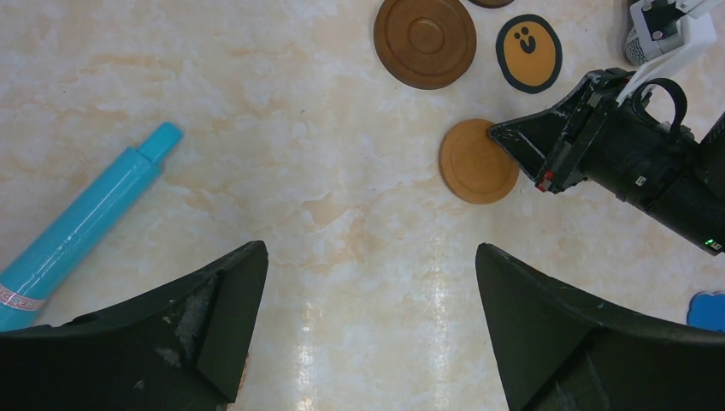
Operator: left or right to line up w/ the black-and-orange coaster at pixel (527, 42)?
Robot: right
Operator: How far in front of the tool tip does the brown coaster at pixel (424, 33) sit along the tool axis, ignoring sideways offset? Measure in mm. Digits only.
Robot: 302
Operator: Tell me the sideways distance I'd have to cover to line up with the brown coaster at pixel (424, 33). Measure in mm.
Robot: right by 57
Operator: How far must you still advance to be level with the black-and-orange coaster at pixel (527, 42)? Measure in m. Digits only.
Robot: 0.325
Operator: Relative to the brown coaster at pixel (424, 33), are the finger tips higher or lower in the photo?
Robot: lower
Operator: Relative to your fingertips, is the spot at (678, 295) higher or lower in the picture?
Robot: lower
